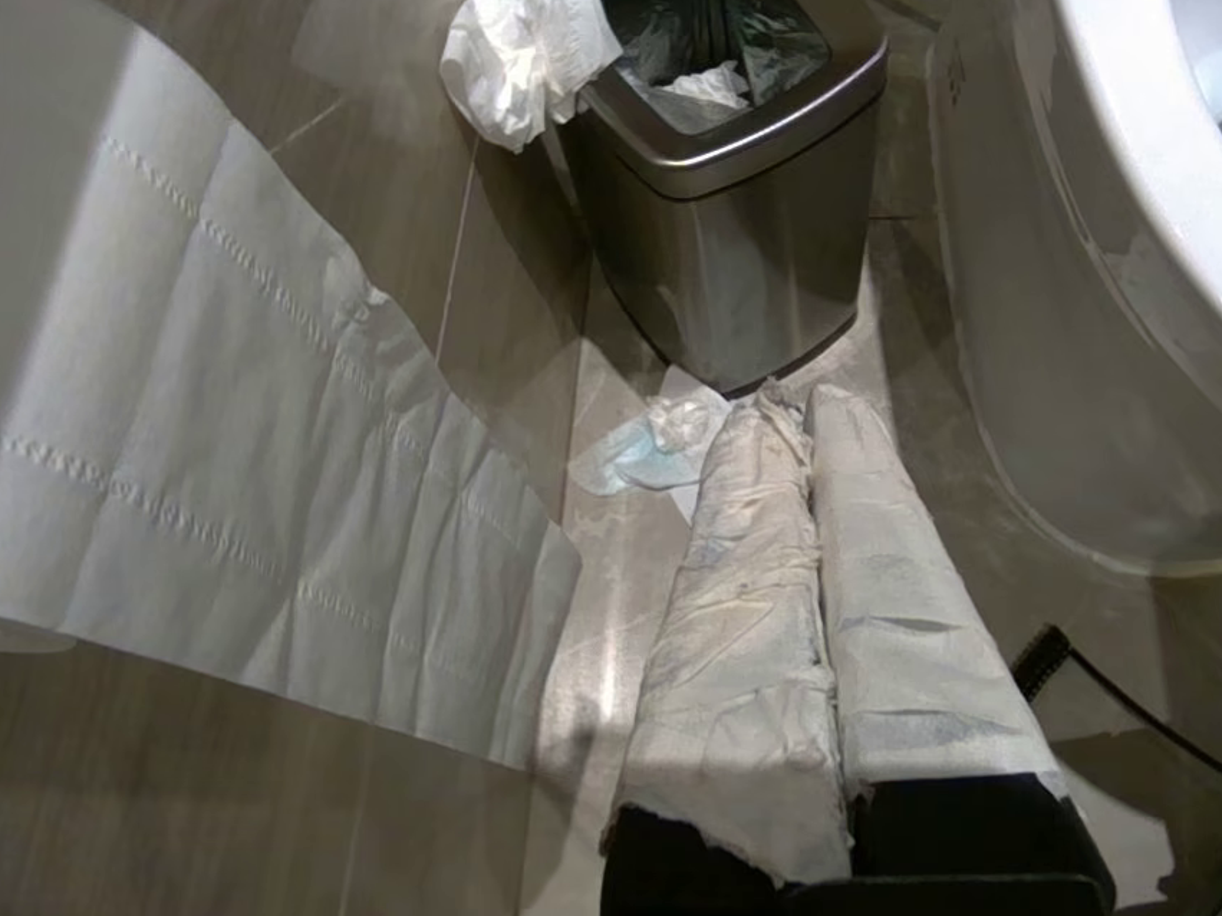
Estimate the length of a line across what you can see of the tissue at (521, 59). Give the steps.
True size ≈ 10.0 cm
Edge pixels: (450, 98), (605, 15)
Size in the image = sqrt((605 - 450)^2 + (98 - 15)^2) = 176 px
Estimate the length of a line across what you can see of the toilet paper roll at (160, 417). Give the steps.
True size ≈ 10.2 cm
Edge pixels: (104, 644), (234, 121)
Size in the image = sqrt((234 - 104)^2 + (644 - 121)^2) = 539 px
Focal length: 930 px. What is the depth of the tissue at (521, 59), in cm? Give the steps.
Depth = focal length * true size / size in the image = 930 * 10.0 / 176 = 52.8 cm
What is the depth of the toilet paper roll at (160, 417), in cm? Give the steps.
Depth = focal length * true size / size in the image = 930 * 10.2 / 539 = 17.6 cm
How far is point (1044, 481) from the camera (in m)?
0.716
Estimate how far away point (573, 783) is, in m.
0.693
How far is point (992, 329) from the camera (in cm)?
72.7
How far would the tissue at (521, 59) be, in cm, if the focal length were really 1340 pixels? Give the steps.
Depth = focal length * true size / size in the image = 1340 * 10.0 / 176 = 76.1 cm
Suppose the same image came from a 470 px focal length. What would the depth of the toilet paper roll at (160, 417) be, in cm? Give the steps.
Depth = focal length * true size / size in the image = 470 * 10.2 / 539 = 8.9 cm
